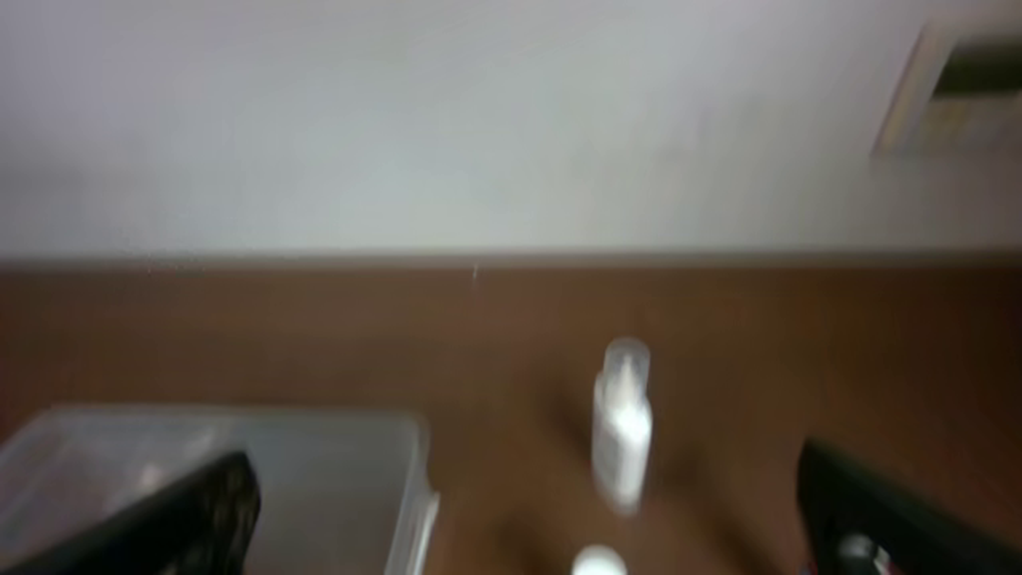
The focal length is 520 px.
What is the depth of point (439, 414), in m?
0.500
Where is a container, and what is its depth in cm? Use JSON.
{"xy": [93, 456], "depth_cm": 43.2}
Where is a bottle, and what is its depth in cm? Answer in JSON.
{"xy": [623, 416], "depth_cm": 36.0}
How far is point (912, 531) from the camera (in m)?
0.066
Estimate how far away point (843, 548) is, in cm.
8.0
